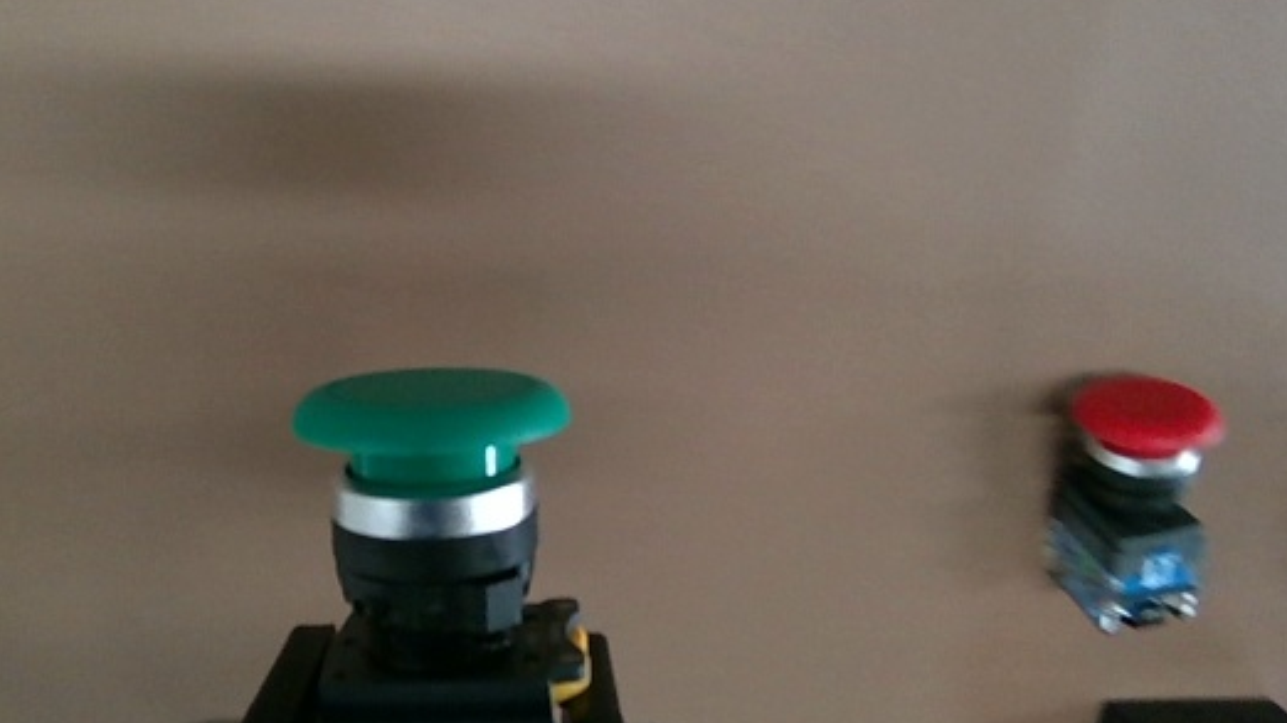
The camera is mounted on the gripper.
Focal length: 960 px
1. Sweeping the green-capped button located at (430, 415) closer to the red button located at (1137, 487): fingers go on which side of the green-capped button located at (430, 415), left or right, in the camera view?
left
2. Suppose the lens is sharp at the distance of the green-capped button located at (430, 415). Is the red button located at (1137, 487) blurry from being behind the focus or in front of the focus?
behind the focus
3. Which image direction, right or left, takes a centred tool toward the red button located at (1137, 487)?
right
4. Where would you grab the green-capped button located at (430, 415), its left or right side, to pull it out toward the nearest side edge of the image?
left
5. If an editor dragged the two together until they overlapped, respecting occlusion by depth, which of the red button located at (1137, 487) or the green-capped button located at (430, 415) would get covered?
the red button
